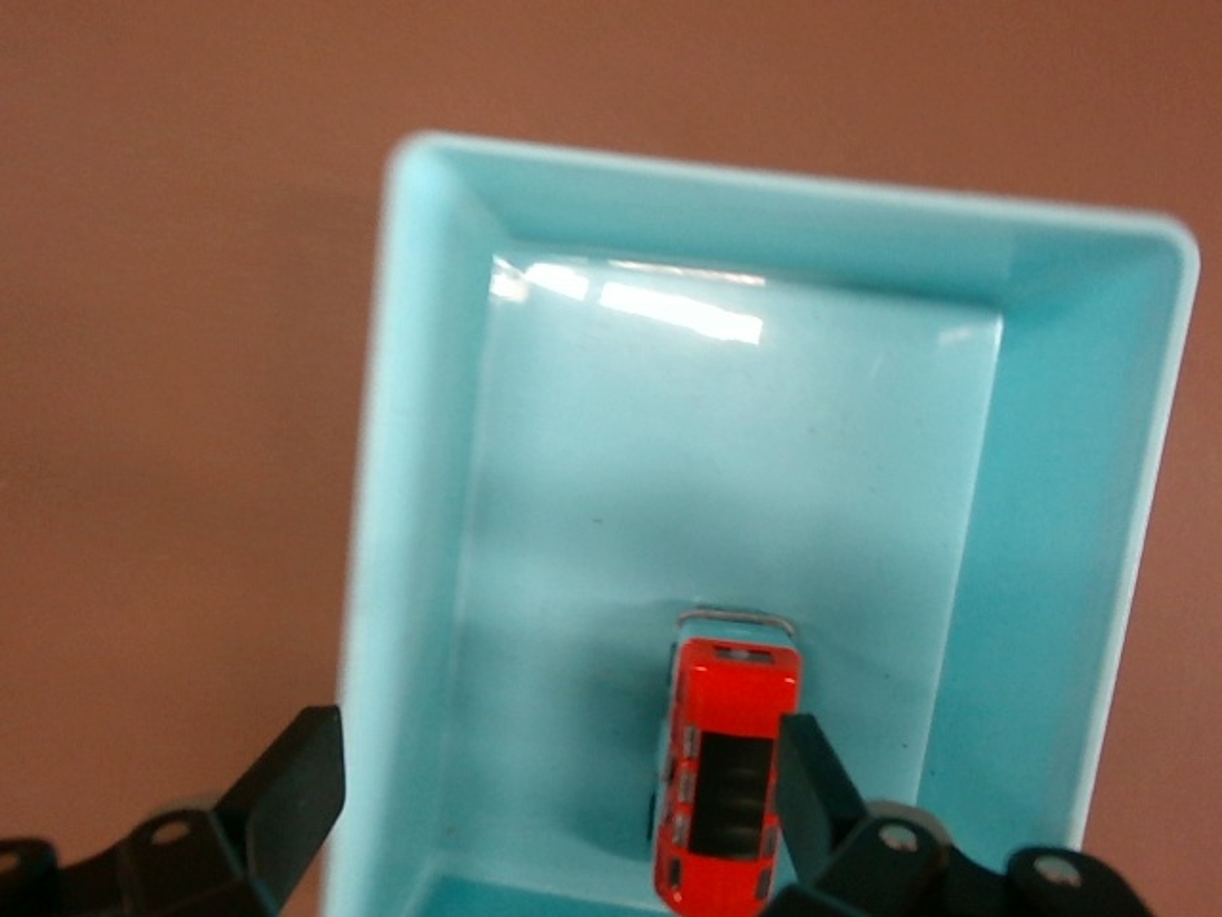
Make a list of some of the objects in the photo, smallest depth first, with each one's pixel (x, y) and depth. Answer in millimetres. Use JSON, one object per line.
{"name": "red toy car", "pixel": [734, 677], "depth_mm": 276}
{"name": "light blue plastic bin", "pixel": [610, 396], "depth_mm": 326}

